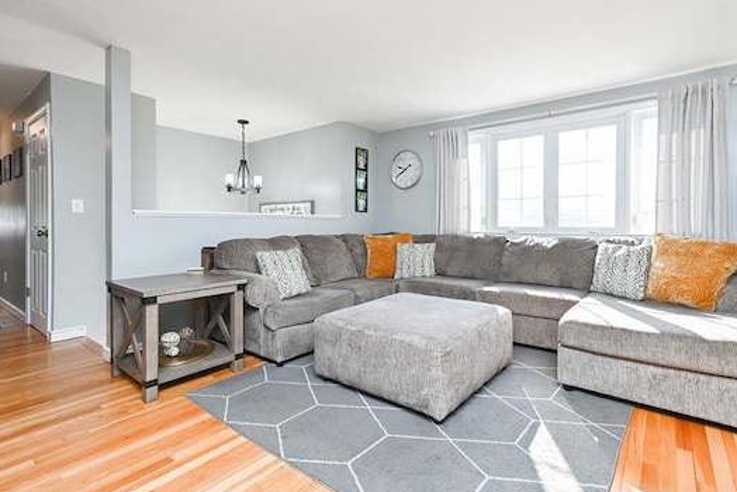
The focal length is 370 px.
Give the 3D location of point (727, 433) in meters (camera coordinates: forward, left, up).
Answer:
(1.70, -1.74, -0.90)

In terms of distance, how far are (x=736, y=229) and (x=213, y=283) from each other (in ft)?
12.7

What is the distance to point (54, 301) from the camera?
3.46m

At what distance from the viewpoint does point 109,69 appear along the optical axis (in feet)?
9.17

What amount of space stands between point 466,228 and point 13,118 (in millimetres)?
5211

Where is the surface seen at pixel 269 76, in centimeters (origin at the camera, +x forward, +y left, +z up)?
(329, 85, 149)

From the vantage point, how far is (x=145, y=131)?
13.0 ft

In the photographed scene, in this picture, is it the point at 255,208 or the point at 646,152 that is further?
the point at 255,208

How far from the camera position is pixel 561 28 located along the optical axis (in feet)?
7.37

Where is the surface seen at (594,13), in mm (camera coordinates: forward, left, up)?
(2056, -1349, 1390)

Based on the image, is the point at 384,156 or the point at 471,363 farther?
the point at 384,156

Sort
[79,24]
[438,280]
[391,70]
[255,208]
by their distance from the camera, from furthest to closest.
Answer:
[255,208], [438,280], [391,70], [79,24]

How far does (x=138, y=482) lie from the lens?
158 cm

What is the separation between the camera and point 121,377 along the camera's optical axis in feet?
8.69

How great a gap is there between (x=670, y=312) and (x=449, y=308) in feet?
4.41

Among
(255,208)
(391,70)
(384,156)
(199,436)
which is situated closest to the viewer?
(199,436)

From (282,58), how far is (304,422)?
8.36 ft

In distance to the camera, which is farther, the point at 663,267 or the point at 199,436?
the point at 663,267

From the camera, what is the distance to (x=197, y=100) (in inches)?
160

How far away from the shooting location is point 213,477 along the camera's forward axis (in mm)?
1592

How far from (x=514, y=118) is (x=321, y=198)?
100 inches

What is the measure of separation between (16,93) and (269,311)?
11.5 feet

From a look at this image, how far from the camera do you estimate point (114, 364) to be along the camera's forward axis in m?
2.63
